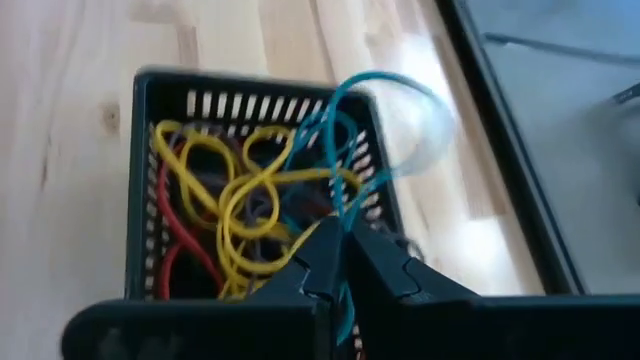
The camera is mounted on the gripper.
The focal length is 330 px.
Any idea how far the spot at (110,254) is from the bin at (150,100), in inches? Answer: 3.0
How distant is the spot at (243,173) from the spot at (225,146), in inches? Answer: 0.6
Distance of the bin at (150,100) from the lens, in inches? Answer: 5.3
What distance is the spot at (374,104) from the camera at, in inches? Answer: 6.8
